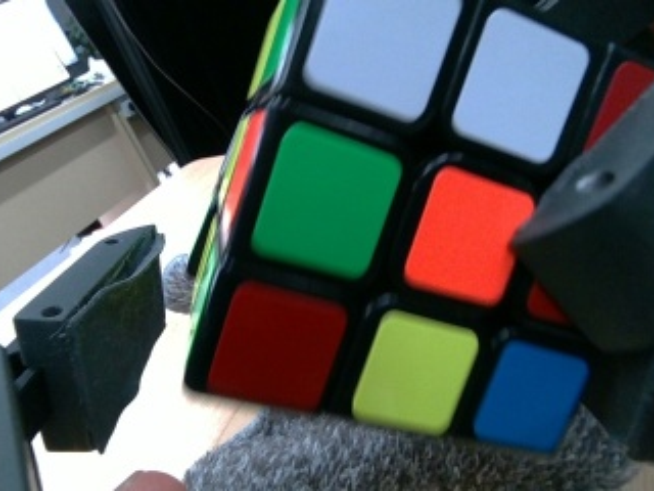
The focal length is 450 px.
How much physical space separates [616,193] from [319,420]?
12.8 centimetres

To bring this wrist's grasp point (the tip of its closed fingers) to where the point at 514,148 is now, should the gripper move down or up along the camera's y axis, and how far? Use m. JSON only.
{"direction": "up", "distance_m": 0.018}

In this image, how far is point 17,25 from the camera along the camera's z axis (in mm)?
1648

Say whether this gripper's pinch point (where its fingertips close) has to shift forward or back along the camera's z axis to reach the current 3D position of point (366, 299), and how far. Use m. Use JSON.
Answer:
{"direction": "back", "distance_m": 0.036}

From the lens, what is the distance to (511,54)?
0.238 ft

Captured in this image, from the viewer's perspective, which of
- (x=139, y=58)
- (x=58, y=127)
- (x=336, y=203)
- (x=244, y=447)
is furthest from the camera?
(x=58, y=127)

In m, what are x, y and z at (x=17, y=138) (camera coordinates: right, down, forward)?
(-1.045, -0.363, 1.411)

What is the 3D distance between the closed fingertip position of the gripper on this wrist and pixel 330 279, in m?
0.039

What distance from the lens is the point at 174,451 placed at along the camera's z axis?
21.3cm

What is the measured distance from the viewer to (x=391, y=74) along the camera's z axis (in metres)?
0.069

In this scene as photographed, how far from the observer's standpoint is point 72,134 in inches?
62.81

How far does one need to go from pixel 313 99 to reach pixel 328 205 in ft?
0.053

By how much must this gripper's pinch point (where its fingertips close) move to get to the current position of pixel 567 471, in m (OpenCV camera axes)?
(0.066, 0.061, 0.017)

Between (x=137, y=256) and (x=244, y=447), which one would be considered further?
(x=244, y=447)

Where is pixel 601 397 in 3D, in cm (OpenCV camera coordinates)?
(4.6, 2.6, 7.8)

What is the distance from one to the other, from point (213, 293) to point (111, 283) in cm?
2.2

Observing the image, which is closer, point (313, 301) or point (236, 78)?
point (313, 301)

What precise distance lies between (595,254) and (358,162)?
3.8 cm

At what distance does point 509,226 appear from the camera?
0.078 metres

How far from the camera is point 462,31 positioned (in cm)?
7.0

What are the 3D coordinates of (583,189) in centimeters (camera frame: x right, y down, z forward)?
(4.0, -0.9, 7.2)

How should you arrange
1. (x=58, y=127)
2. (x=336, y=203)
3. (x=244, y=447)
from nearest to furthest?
1. (x=336, y=203)
2. (x=244, y=447)
3. (x=58, y=127)

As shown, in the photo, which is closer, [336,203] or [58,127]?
[336,203]

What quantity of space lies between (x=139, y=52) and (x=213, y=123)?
1.011 feet

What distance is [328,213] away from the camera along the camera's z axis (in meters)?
0.070

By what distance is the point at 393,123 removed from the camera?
0.231ft

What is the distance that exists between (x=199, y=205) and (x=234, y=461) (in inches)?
13.83
